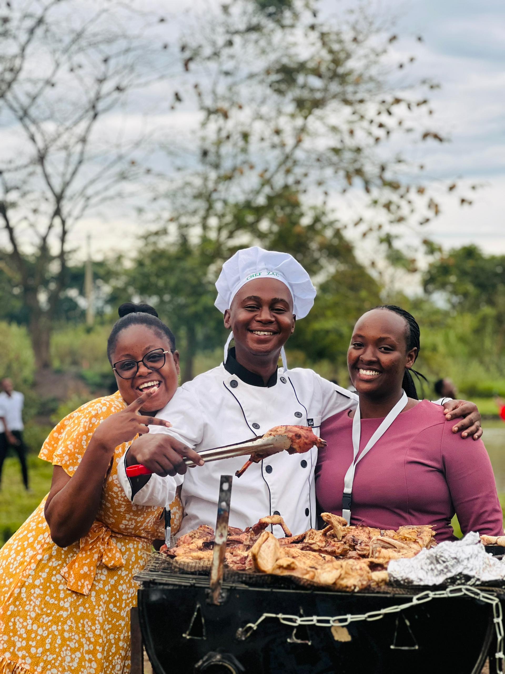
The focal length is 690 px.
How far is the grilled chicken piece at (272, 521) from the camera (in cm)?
257.2
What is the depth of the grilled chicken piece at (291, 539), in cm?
255.1
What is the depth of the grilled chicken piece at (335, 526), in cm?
262.9
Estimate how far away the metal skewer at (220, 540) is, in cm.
213.7
